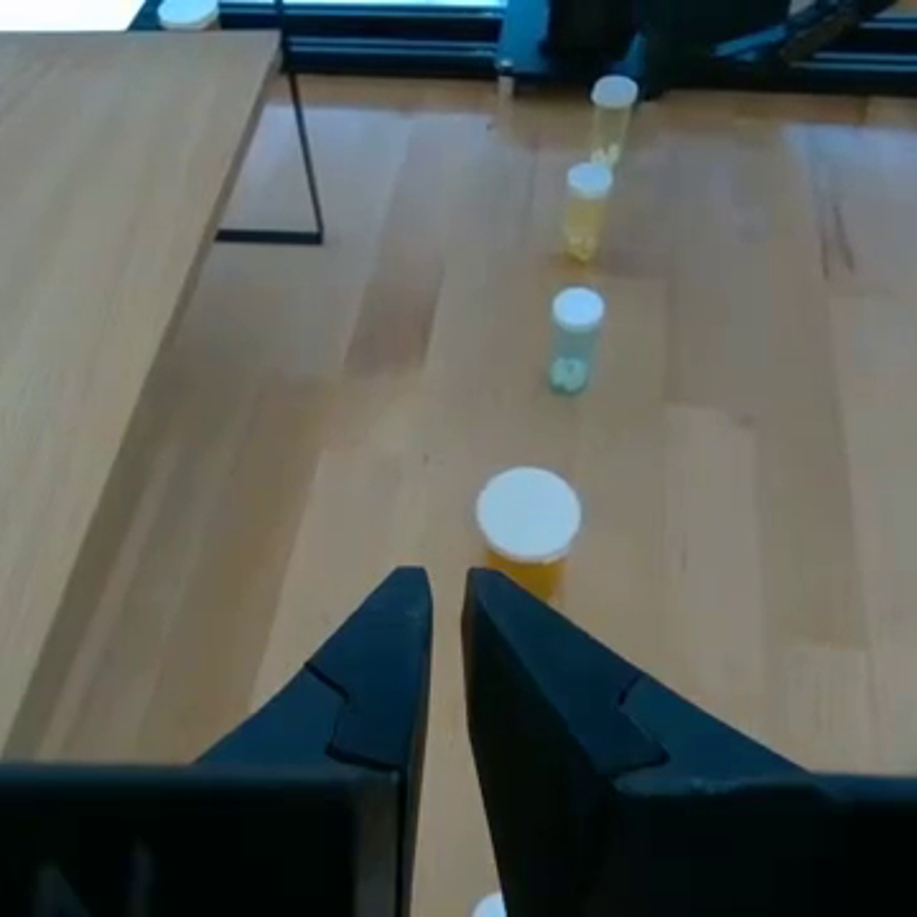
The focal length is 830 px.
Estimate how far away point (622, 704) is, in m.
0.068
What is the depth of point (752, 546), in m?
0.414
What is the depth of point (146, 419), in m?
0.320
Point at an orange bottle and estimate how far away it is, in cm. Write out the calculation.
Pixel: (531, 520)
Edges: (478, 510), (571, 544)
Size in pixels = sqrt((571 - 478)^2 + (544 - 510)^2) = 99 px
Actual size ≈ 4.3 cm
Distance from the camera = focal length * actual size / size in pixels = 830 * 4.3 / 99 = 36.1 cm
